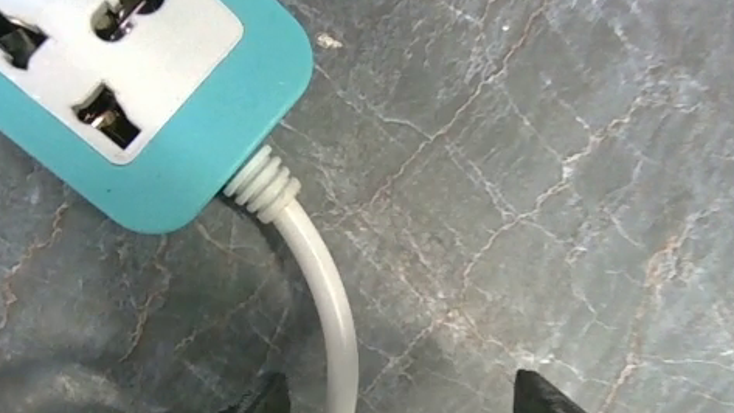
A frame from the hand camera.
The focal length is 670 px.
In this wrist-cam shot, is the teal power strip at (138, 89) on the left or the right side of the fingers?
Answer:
left
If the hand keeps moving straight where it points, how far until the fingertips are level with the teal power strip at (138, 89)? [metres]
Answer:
0.020
